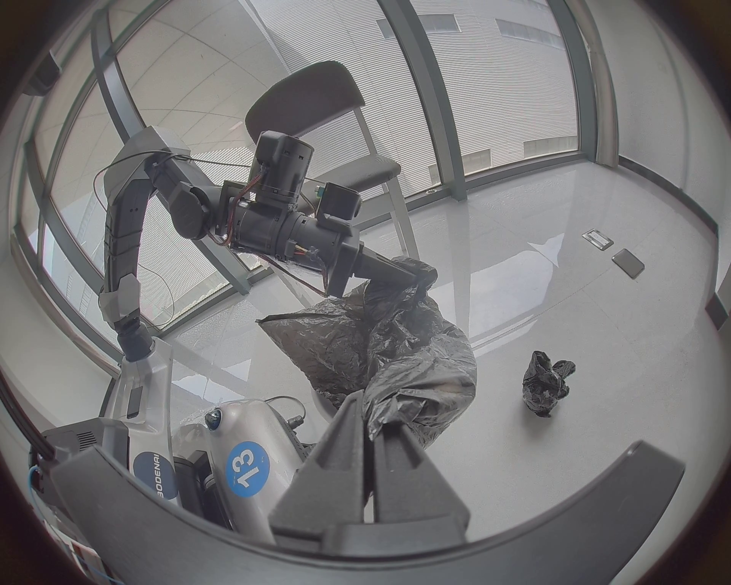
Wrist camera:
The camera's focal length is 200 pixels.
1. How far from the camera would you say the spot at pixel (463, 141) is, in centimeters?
92.4 centimeters
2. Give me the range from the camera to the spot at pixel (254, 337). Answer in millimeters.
859 millimeters
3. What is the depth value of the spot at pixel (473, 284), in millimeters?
622 millimeters
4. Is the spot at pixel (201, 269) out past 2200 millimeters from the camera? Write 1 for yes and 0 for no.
0
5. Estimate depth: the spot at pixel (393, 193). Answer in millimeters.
374 millimeters
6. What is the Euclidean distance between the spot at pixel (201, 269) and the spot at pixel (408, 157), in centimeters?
153.9 centimeters
